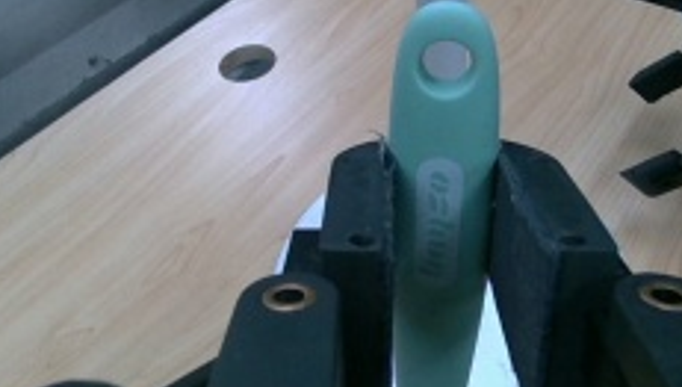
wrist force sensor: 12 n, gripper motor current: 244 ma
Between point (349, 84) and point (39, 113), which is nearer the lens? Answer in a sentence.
That's point (349, 84).
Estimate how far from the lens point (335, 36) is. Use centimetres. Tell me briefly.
Close to 56.2 centimeters.
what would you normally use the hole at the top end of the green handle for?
it's normally used for hanging the utensil on a hook.
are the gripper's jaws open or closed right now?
they're closed around a green handle.
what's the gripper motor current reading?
244 ma
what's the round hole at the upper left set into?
the wood-grain tabletop
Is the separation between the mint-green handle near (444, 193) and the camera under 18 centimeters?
Yes
